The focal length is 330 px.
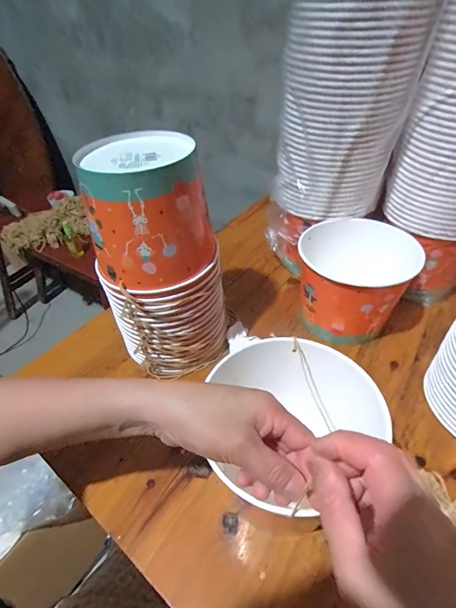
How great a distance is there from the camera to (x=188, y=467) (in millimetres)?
391

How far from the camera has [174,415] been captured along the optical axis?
0.749ft

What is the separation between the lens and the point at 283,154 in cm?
52.6

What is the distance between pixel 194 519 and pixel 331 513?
0.221 metres

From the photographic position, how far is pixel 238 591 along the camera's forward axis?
0.306 metres

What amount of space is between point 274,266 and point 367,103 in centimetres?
31.0

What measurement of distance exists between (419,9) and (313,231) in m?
0.265

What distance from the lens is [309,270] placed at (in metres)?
0.468

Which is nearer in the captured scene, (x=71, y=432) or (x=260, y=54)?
(x=71, y=432)

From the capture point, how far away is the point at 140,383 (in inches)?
9.63

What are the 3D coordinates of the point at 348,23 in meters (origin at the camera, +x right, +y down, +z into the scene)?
(0.138, -0.322, 0.388)

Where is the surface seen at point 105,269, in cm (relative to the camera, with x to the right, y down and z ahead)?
(-14.7, -4.2, 39.3)

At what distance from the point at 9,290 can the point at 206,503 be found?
1628 millimetres

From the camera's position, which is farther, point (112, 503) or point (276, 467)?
point (112, 503)

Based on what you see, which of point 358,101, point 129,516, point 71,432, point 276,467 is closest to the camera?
point 276,467

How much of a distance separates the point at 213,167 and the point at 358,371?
880mm

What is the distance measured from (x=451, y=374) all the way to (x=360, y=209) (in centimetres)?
26.6

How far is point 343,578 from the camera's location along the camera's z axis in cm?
17.1

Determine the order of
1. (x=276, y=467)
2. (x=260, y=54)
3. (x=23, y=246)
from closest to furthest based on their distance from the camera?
(x=276, y=467) < (x=260, y=54) < (x=23, y=246)

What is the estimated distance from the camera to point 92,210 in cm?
34.5

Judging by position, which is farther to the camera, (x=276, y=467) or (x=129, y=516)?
(x=129, y=516)

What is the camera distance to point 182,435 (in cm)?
22.5

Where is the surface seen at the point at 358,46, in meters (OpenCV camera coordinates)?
(0.153, -0.302, 0.396)
